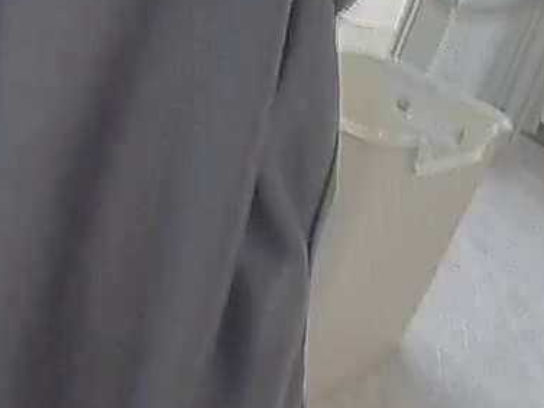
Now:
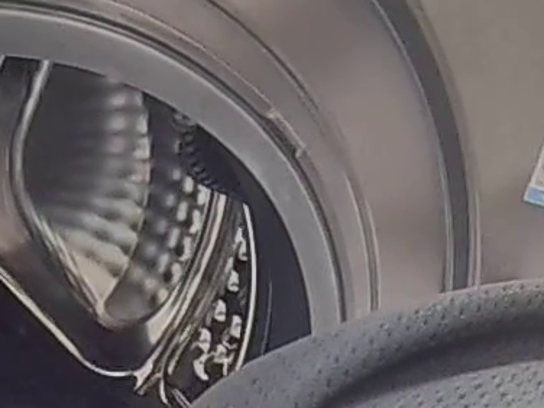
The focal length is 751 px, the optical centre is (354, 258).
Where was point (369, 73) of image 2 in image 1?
out of view
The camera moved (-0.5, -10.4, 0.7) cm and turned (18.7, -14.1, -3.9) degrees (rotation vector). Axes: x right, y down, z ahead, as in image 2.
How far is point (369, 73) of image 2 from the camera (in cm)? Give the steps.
In image 1: out of view, so can't triangulate
Depth ≈ 28.8 cm
